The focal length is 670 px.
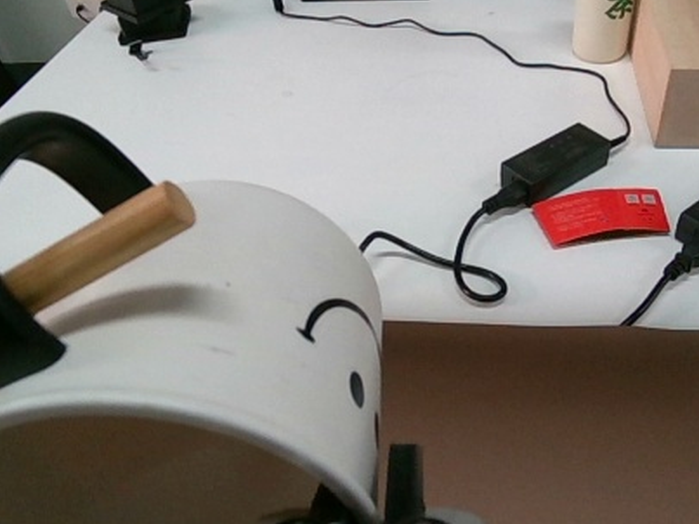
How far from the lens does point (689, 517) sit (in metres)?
0.393

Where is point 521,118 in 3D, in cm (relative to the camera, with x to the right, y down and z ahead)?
(19.1, -15.9, 72.6)

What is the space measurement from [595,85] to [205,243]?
28.31 inches

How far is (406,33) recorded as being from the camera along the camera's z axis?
90.2 centimetres

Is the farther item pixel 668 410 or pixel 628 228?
pixel 628 228

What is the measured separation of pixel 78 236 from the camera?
0.407 feet

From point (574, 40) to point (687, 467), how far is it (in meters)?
0.574

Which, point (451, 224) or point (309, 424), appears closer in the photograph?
point (309, 424)

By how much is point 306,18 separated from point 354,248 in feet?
2.861

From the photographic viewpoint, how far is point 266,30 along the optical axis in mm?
953

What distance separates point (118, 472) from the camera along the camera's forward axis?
0.183 meters

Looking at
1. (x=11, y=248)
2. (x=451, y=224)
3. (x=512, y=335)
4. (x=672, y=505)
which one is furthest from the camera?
(x=11, y=248)

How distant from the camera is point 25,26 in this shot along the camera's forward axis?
7.526 feet

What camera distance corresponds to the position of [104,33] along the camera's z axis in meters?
0.996

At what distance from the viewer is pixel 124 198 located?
0.152 metres

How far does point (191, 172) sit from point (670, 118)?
0.497m

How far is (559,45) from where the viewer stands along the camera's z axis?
835mm

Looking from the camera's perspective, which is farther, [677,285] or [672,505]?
[677,285]

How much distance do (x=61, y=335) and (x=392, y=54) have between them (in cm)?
79.8

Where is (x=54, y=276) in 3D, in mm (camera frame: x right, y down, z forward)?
(-51, 2, 123)

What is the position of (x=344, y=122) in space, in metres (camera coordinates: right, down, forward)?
(-0.005, -0.159, 0.763)

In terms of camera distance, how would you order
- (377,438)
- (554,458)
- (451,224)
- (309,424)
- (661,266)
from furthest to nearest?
(451,224), (661,266), (554,458), (377,438), (309,424)
